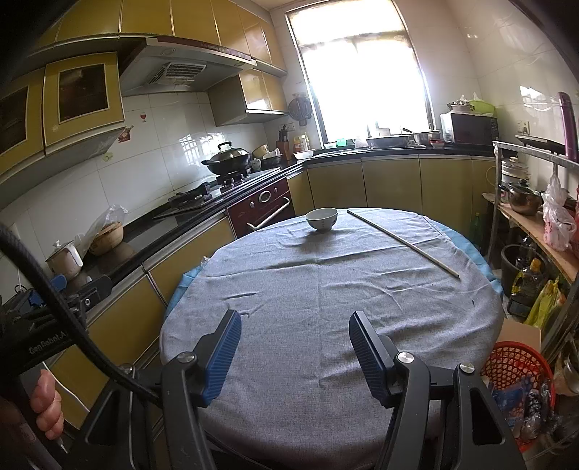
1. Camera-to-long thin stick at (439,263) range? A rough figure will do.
Approximately 0.45 m.
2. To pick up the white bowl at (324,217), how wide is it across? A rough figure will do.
Approximately 0.10 m.
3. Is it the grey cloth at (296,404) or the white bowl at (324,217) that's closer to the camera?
The grey cloth.
